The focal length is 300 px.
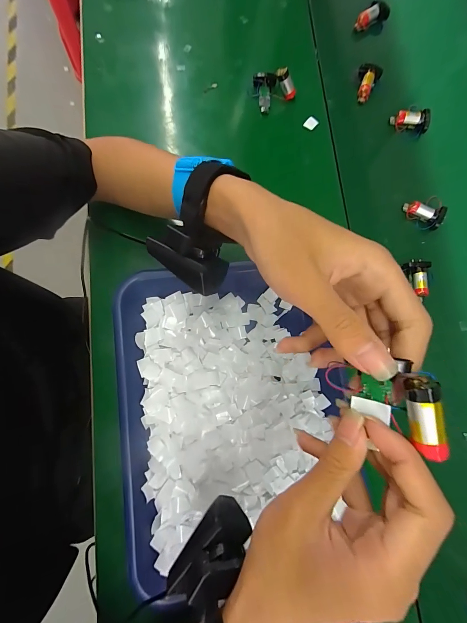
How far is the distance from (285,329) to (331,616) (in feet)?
0.858

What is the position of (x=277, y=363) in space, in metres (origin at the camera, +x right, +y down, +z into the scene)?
(0.052, 0.062, 0.361)

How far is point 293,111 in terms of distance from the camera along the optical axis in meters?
0.436

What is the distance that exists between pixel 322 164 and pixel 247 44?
0.691 feet

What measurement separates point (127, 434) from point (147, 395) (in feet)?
0.143

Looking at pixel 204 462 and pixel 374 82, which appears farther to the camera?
pixel 374 82

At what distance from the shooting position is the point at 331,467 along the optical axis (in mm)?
164

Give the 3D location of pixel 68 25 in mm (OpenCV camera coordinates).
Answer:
(-619, -1069, 1130)

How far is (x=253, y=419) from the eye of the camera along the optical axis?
341mm

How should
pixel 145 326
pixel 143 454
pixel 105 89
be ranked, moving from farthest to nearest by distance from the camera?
1. pixel 105 89
2. pixel 145 326
3. pixel 143 454

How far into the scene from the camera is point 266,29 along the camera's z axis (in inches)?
17.64

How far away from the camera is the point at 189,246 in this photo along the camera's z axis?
0.228 meters

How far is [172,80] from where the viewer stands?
43.0 cm

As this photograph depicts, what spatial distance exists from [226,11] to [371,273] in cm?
52.3

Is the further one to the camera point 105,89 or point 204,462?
point 105,89

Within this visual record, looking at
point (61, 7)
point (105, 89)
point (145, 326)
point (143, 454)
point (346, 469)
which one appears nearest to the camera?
point (346, 469)

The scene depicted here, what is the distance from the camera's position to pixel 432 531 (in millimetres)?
130

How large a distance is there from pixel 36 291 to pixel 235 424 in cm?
25.1

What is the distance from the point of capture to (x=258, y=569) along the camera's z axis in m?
0.167

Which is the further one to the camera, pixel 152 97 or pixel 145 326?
pixel 152 97

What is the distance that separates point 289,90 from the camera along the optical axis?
423mm

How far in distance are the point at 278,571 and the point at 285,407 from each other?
19.3 centimetres

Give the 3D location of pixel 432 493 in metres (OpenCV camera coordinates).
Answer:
(0.090, 0.082, 0.136)
